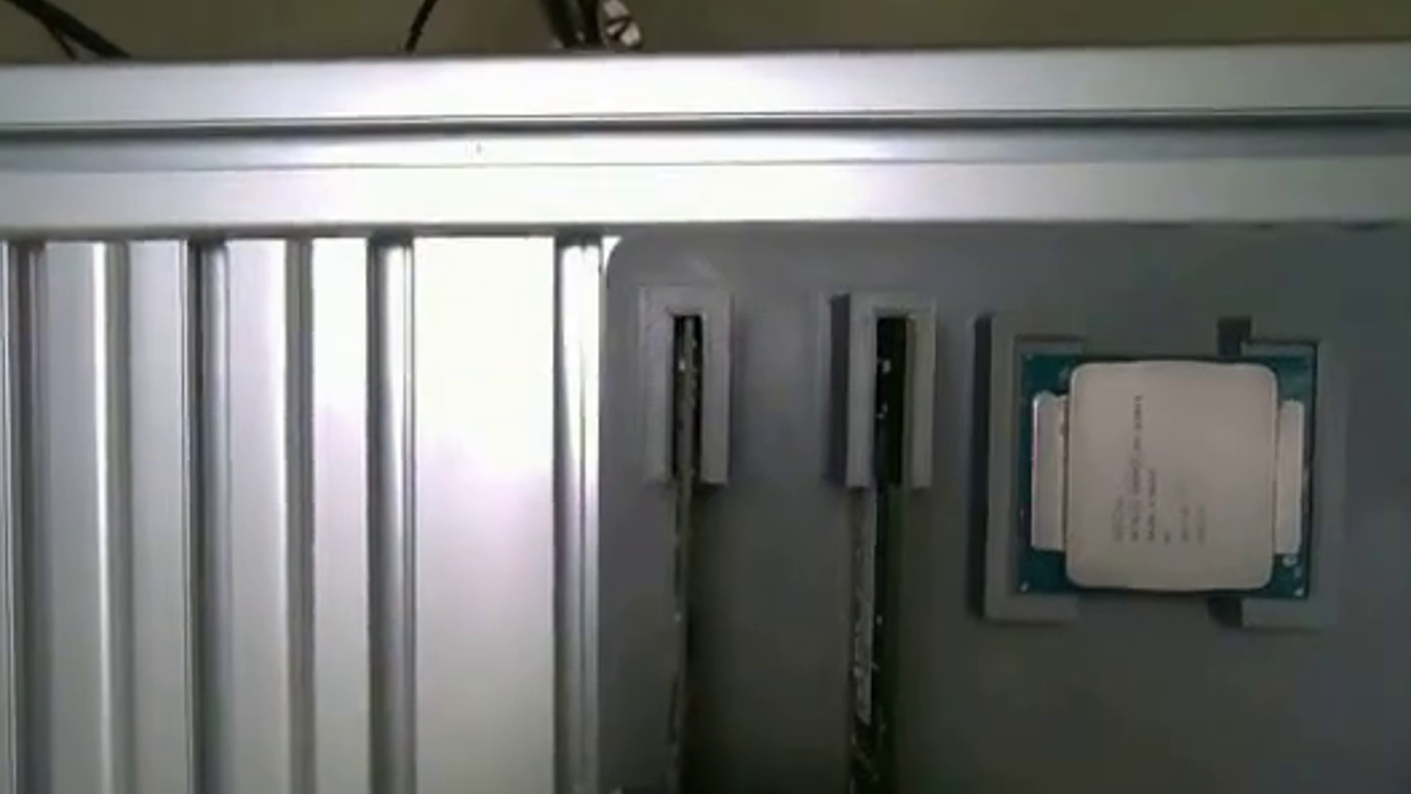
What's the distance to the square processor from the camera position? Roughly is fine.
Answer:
Roughly 190 millimeters
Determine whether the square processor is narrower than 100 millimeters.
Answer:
Yes
